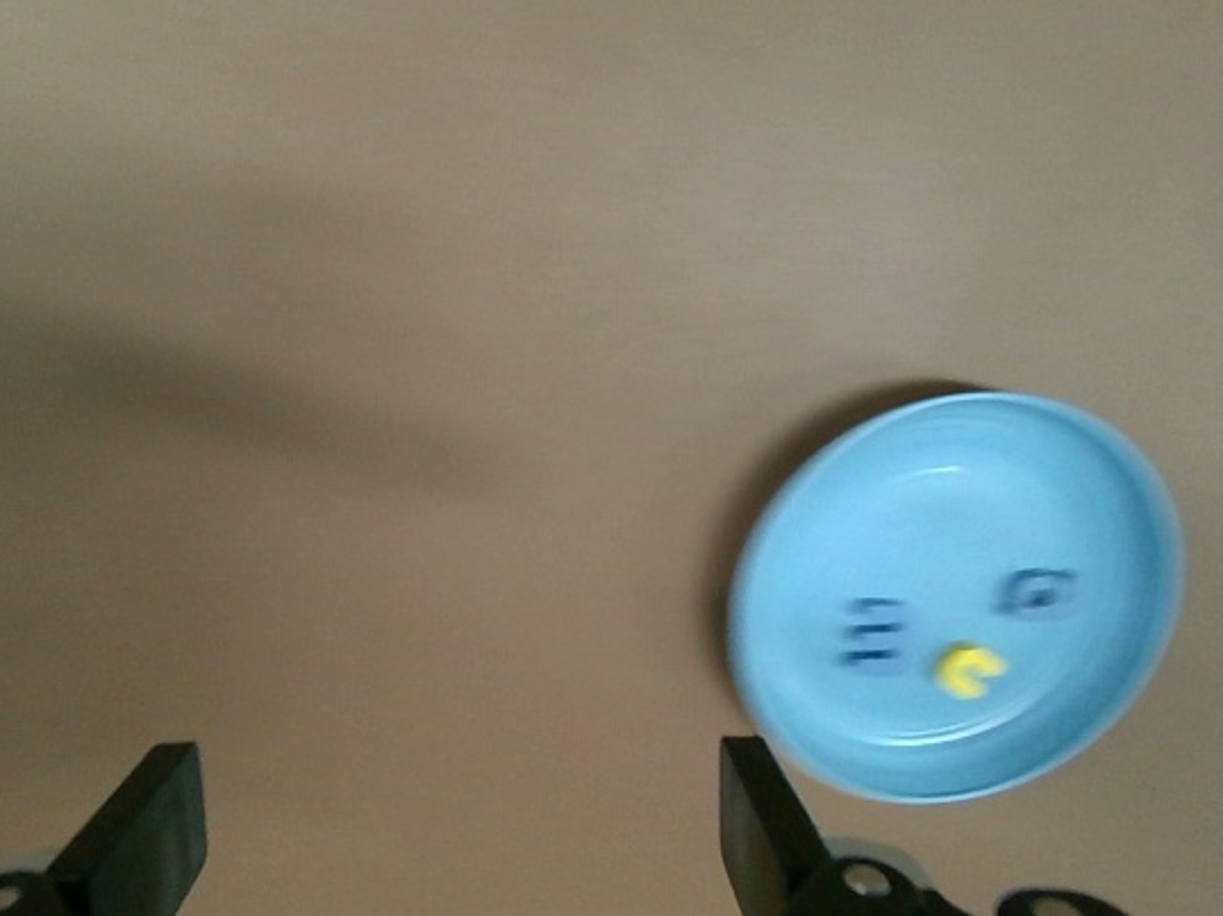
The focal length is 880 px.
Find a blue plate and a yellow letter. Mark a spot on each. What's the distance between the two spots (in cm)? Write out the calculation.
Blue plate: at (955, 596), depth ~ 40.5 cm
Yellow letter: at (969, 671), depth ~ 41.1 cm
Difference across the image ~ 3.8 cm
Depth difference = 41.1 - 40.5 = 0.6 cm
Straight-line distance = sqrt(difference across the image**2 + depth difference**2) = sqrt(3.8**2 + 0.6**2) = 3.8 cm
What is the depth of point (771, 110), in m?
0.355
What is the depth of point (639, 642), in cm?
40.9
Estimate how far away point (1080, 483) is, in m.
0.387
